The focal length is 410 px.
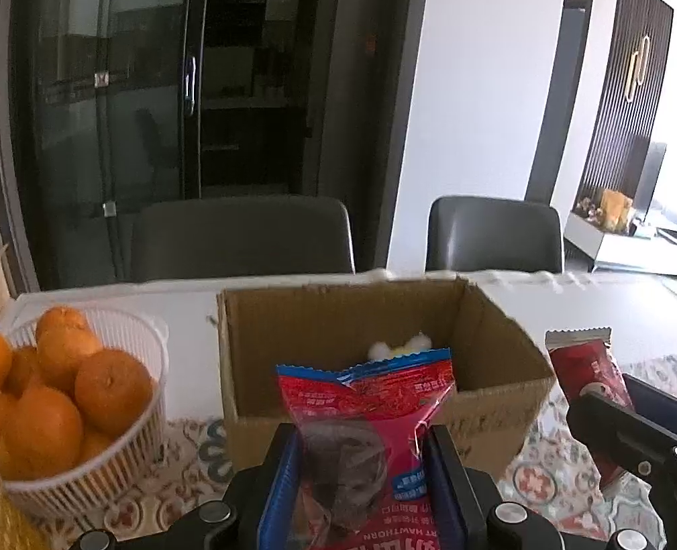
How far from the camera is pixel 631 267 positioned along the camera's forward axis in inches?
96.86

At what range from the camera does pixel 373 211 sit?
1.652 meters

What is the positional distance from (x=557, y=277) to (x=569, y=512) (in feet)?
1.859

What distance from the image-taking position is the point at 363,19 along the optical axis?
1.392 metres

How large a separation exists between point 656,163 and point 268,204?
10.915 ft

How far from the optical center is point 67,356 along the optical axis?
0.298 m

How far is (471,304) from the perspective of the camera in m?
0.379

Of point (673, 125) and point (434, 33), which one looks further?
point (673, 125)

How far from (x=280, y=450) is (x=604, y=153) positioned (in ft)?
10.511

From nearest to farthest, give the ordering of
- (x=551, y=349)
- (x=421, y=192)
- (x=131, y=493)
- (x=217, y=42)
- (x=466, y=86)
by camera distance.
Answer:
(x=551, y=349) → (x=131, y=493) → (x=466, y=86) → (x=421, y=192) → (x=217, y=42)

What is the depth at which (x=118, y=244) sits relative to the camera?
58.76 inches

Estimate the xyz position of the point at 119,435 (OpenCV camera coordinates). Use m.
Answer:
(-0.181, 0.124, 0.283)

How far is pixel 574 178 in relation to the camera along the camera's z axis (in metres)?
2.622

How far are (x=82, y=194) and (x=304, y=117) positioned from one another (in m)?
0.928

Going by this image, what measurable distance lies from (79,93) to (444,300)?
148.5 cm

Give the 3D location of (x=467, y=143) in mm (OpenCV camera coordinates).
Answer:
(487, -520, 1483)

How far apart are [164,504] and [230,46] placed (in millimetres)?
3291

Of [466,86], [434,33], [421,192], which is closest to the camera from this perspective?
[434,33]

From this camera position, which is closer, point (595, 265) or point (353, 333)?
point (353, 333)

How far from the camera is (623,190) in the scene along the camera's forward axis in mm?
2638

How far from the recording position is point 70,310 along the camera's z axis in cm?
39.7

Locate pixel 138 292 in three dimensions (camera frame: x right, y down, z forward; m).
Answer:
(-0.316, 0.019, 0.598)

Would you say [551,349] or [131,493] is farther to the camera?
[131,493]
